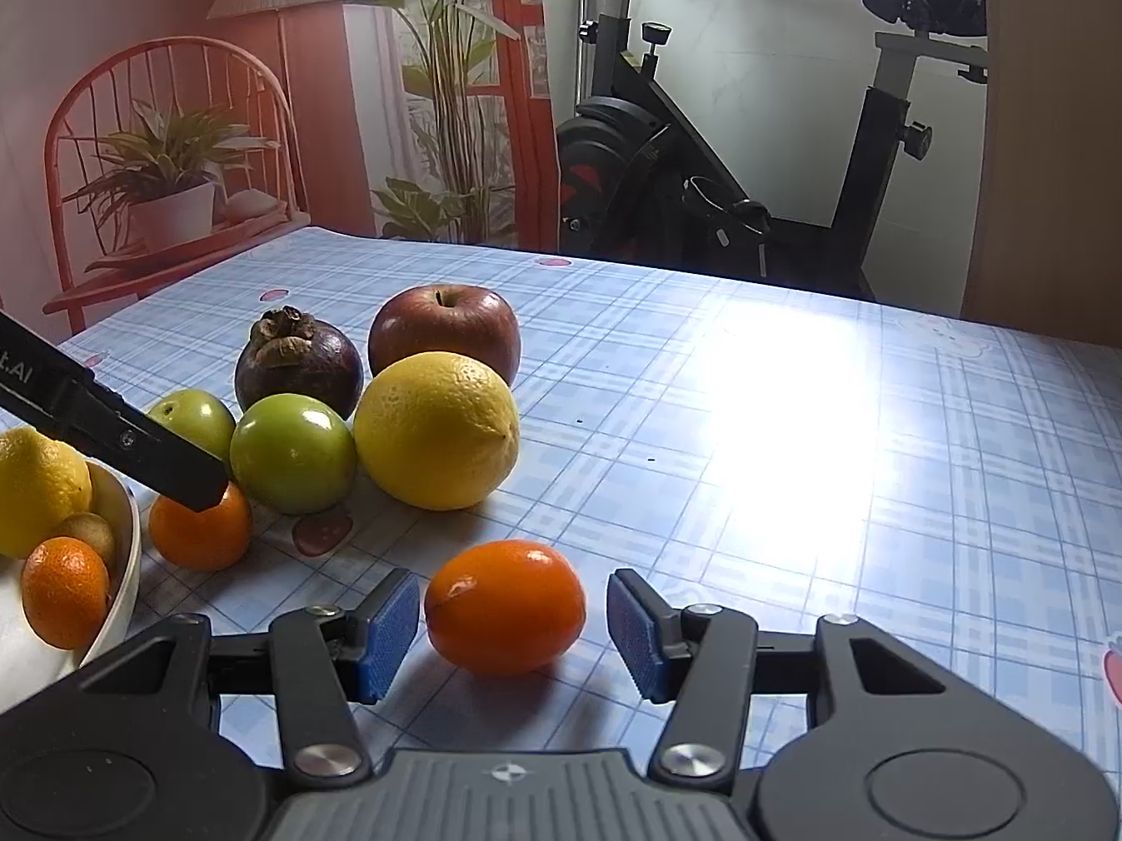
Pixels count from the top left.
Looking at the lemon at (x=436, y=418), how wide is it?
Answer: I'd estimate 5.8 centimeters.
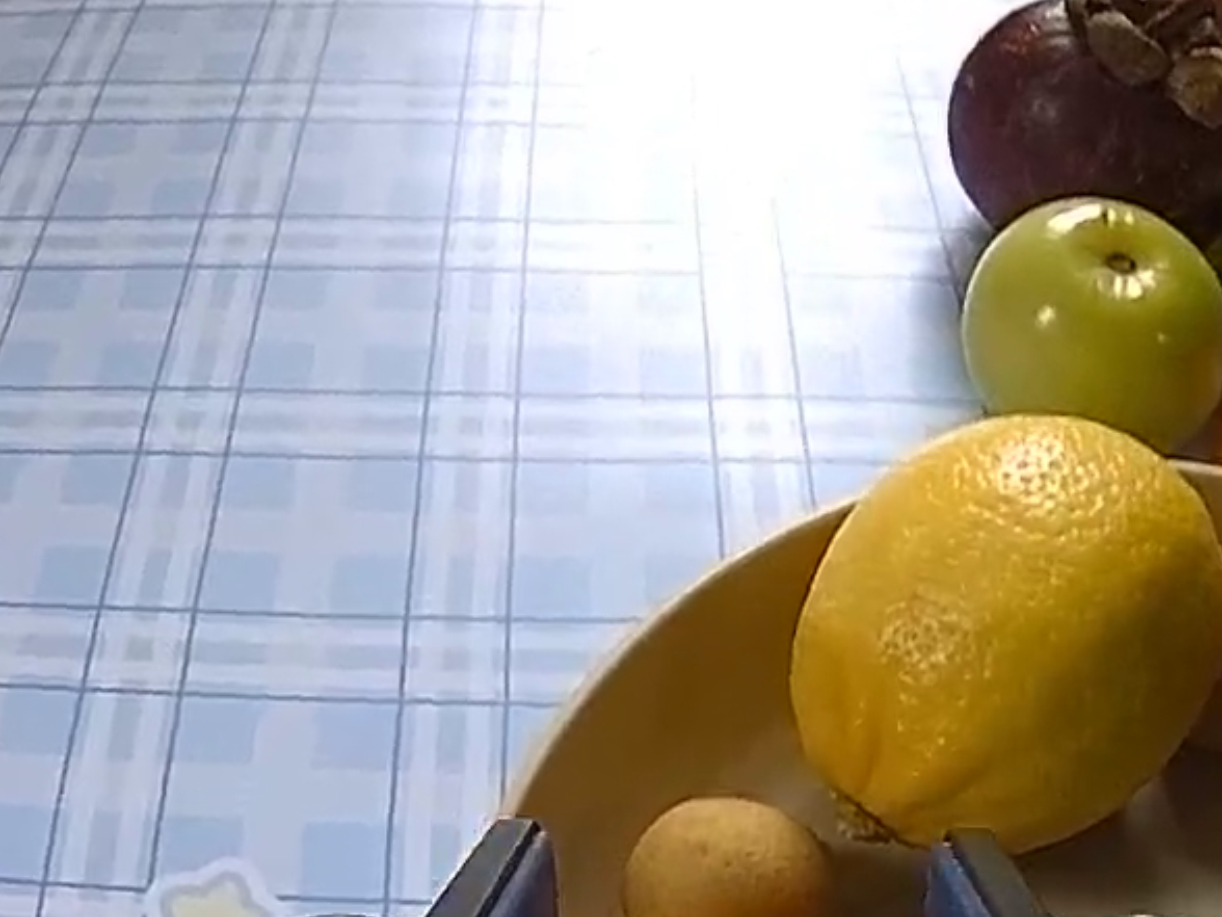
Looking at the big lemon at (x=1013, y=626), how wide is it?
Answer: I'd estimate 5.1 centimeters.
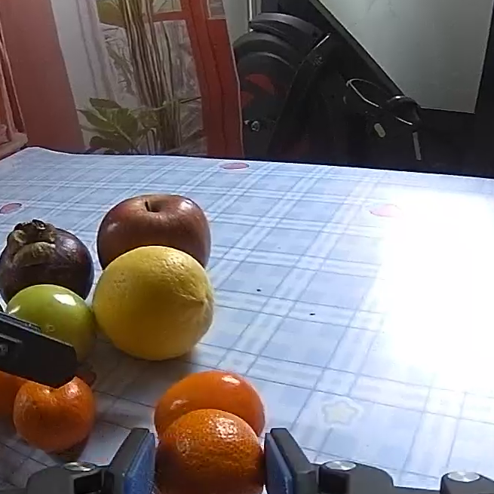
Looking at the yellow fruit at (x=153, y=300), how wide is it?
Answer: I'd estimate 6.0 centimeters.
